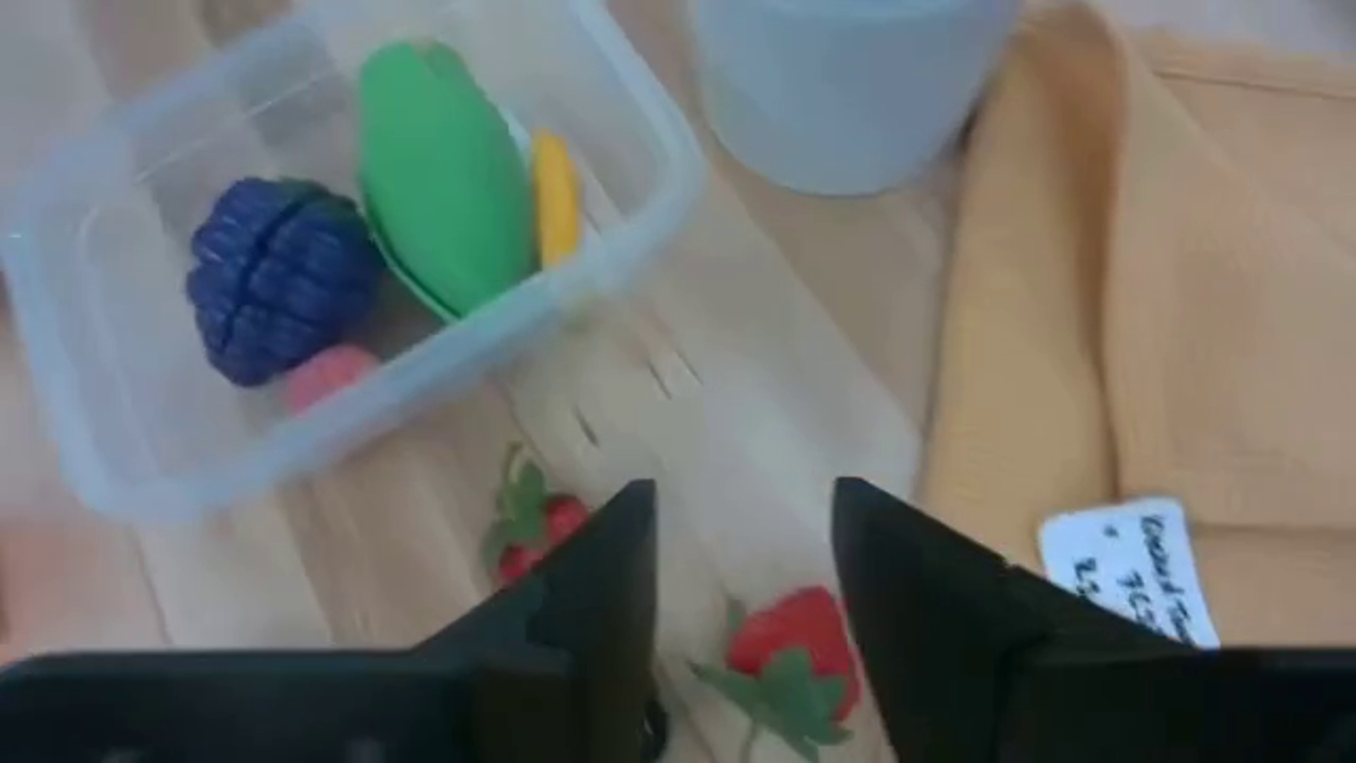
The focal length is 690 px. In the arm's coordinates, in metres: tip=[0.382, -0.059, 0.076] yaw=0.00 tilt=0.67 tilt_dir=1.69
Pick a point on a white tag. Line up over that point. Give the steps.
White tag: pixel (1117, 560)
Where the gripper would land: (749, 544)
Offset right in the picture ≈ 0.095 m
Offset up in the picture ≈ -0.006 m
Picture right, in the arm's axes = (cos(yaw), sin(yaw)) = (cos(0.00), sin(0.00)) = (1.000, 0.000)
Picture up, in the arm's axes = (-sin(yaw), cos(yaw)) = (0.000, 1.000)
Move = offset right × picture right + offset up × picture up = 0.095 × (1.000, 0.000) + (-0.006) × (0.000, 1.000) = (0.095, -0.006) m
Goal = tip + move = (0.382, -0.059) + (0.095, -0.006) = (0.477, -0.065) m
Length of the move = √(0.095² + (-0.006)²) = 0.095 m
Lined up already (within 0.02 m)? 0.095 ≥ 0.02, so no
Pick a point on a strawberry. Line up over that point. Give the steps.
Strawberry: pixel (789, 677)
Where the gripper would land: (749, 544)
Offset right in the picture ≈ 0.009 m
Offset up in the picture ≈ -0.033 m
Picture right, in the arm's axes = (cos(yaw), sin(yaw)) = (cos(0.00), sin(0.00)) = (1.000, 0.000)
Picture up, in the arm's axes = (-sin(yaw), cos(yaw)) = (0.000, 1.000)
Move = offset right × picture right + offset up × picture up = 0.009 × (1.000, 0.000) + (-0.033) × (0.000, 1.000) = (0.009, -0.033) m
Goal = tip + move = (0.382, -0.059) + (0.009, -0.033) = (0.391, -0.092) m
Length of the move = √(0.009² + (-0.033)²) = 0.034 m
Lined up already (within 0.02 m)? 0.034 ≥ 0.02, so no
